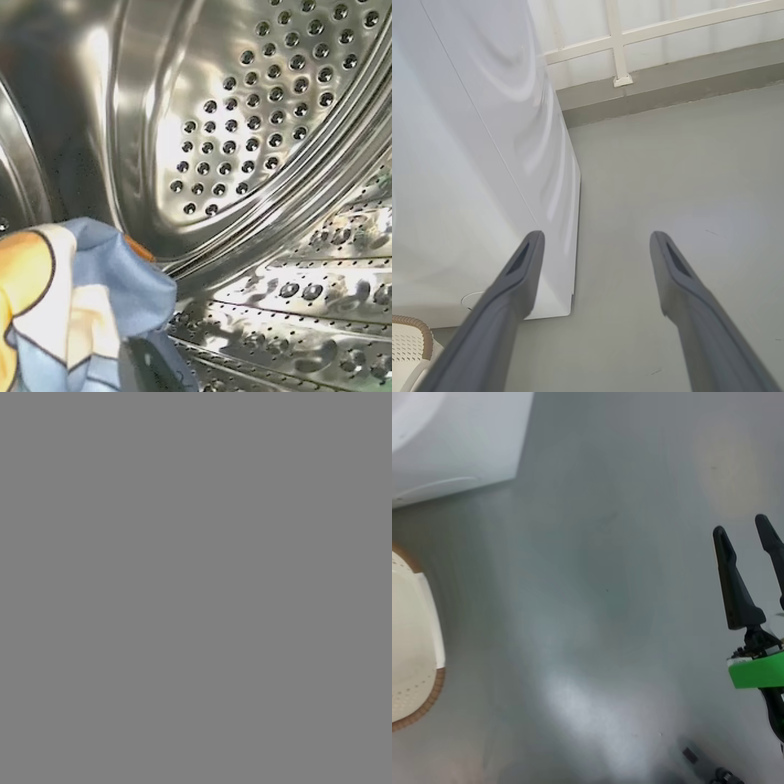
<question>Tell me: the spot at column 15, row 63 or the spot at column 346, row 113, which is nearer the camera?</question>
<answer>It looks like the spot at column 15, row 63 is nearer.</answer>
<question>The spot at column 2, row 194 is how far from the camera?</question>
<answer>Roughly 40.1 cm from the viewpoint.</answer>
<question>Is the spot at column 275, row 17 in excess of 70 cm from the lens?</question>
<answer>No.</answer>
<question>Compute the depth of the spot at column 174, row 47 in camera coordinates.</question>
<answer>I'd say 39.1 cm.</answer>
